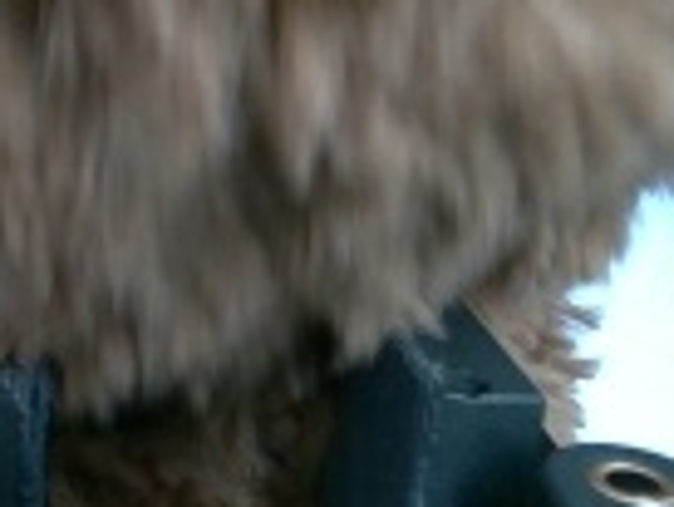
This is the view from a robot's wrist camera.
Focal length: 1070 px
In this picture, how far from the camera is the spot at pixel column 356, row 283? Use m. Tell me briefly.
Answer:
It's about 0.091 meters away.
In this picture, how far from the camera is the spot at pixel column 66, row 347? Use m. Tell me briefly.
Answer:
It's about 0.088 meters away.
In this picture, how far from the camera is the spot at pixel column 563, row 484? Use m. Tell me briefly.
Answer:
It's about 0.079 meters away.
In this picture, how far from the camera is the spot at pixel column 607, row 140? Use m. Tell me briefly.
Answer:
It's about 0.092 meters away.
